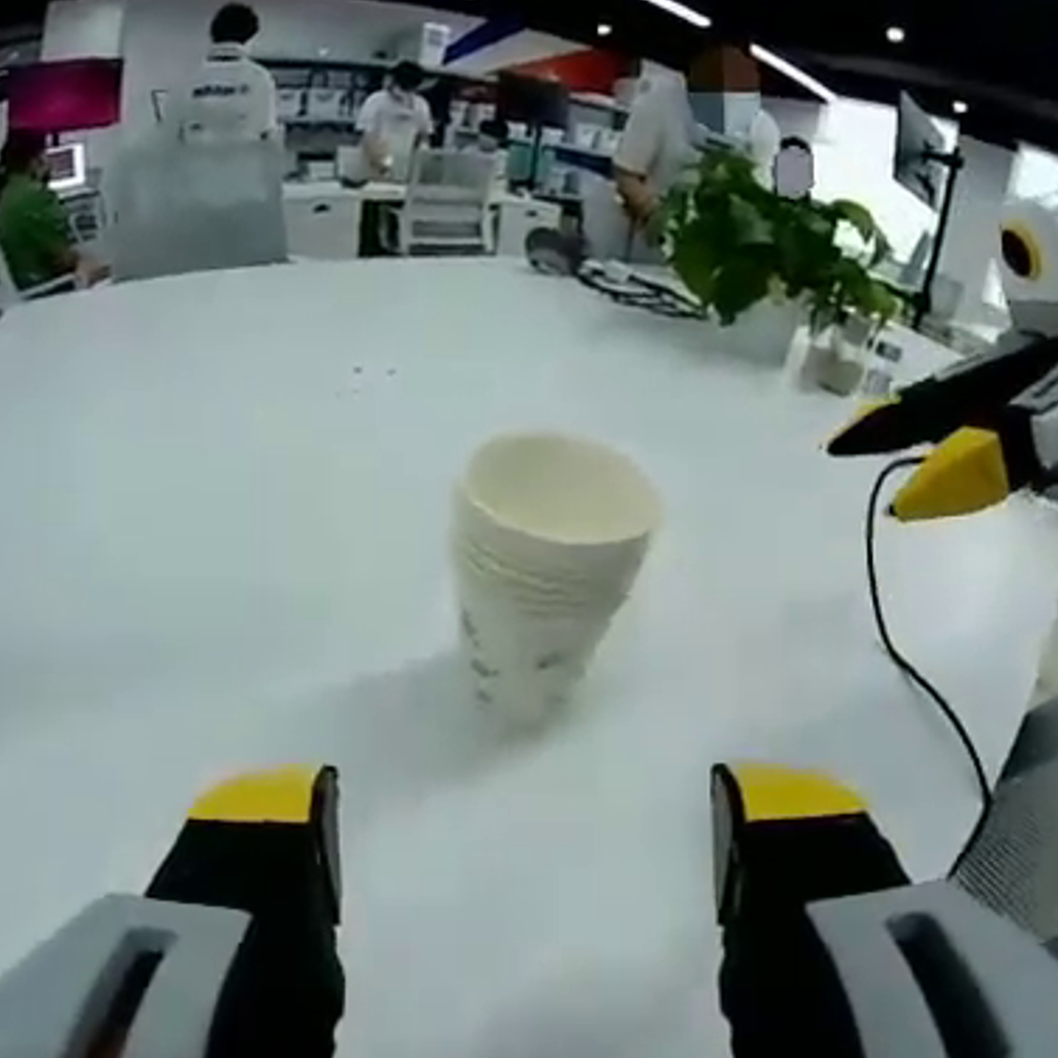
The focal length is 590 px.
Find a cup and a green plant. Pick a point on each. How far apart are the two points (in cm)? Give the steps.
Cup: pixel (554, 514), depth ≈ 23.9 cm
Green plant: pixel (747, 242), depth ≈ 70.5 cm
Difference in the image plane ≈ 45.1 cm
Depth difference = 70.5 - 23.9 = 46.6 cm
Straight-line distance = sqrt(difference in the image plane^2 + depth difference^2) = sqrt(45.1^2 + 46.6^2) = 64.9 cm
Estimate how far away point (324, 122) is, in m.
4.201
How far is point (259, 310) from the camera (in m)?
0.735
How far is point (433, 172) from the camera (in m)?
2.782
